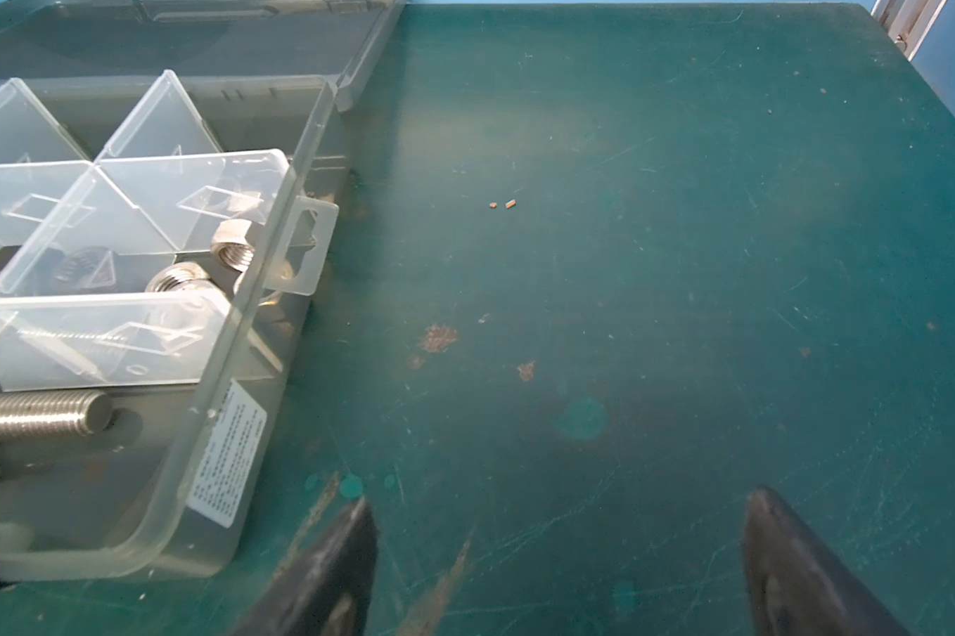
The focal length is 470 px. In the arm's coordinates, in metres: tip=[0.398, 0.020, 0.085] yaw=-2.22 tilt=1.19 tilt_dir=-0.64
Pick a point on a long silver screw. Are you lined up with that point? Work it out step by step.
Long silver screw: at (12, 416)
Going straight down, the gripper lands at: (554, 608)
Offset right in the picture ≈ -0.199 m
Offset up in the picture ≈ 0.051 m
Picture right, in the arm's axes = (cos(yaw), sin(yaw)) = (cos(-2.22), sin(-2.22)) = (-0.605, -0.797)
Picture up, in the arm's axes = (-sin(yaw), cos(yaw)) = (0.797, -0.605)
Move = offset right × picture right + offset up × picture up = -0.199 × (-0.605, -0.797) + 0.051 × (0.797, -0.605) = (0.161, 0.128) m
New position = tip + move = (0.398, 0.020) + (0.161, 0.128) = (0.559, 0.148) m
Length of the move = √(0.161² + 0.128²) = 0.206 m
Lined up (within 0.02 m)? 0.206 ≥ 0.02, so no
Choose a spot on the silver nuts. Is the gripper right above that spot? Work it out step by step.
Silver nuts: at (228, 247)
Going straight down, the gripper lands at: (554, 608)
Offset right in the picture ≈ -0.146 m
Offset up in the picture ≈ 0.121 m
Picture right, in the arm's axes = (cos(yaw), sin(yaw)) = (cos(-2.22), sin(-2.22)) = (-0.605, -0.797)
Picture up, in the arm's axes = (-sin(yaw), cos(yaw)) = (0.797, -0.605)
Move = offset right × picture right + offset up × picture up = -0.146 × (-0.605, -0.797) + 0.121 × (0.797, -0.605) = (0.185, 0.043) m
New position = tip + move = (0.398, 0.020) + (0.185, 0.043) = (0.583, 0.063) m
Length of the move = √(0.185² + 0.043²) = 0.190 m
Lined up (within 0.02 m)? 0.190 ≥ 0.02, so no
